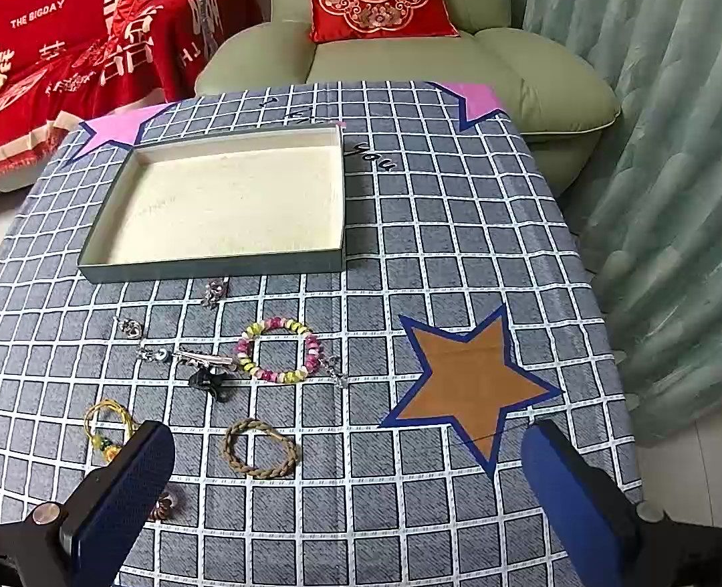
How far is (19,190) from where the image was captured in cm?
127.6

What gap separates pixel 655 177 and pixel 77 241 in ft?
3.593

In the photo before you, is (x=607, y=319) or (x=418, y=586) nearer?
(x=418, y=586)

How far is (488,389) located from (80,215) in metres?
0.547

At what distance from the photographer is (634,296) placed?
0.820 meters

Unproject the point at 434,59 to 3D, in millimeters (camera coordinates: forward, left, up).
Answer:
(892, -184, 577)

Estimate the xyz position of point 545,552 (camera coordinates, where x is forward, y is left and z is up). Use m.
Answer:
(0.261, -0.152, -0.207)

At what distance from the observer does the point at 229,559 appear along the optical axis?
0.260m

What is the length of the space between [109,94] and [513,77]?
105.9 cm

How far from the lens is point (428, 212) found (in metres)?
0.456

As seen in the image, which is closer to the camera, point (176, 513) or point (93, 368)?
point (176, 513)

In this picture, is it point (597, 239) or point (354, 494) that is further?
point (597, 239)

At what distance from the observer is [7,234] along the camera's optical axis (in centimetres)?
44.7

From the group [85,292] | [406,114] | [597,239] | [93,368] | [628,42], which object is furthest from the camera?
[597,239]

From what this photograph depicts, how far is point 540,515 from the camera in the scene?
0.279 m

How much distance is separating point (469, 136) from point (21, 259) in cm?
65.8

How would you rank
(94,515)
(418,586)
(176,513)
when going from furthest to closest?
(176,513)
(418,586)
(94,515)

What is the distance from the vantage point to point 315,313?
1.255 feet

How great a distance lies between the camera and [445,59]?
89.1 cm

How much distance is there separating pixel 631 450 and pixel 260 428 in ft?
1.103

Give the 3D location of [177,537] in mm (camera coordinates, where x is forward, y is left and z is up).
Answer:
(266, 147, -196)

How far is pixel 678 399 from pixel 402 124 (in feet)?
2.719

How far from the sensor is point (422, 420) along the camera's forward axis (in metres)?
0.328
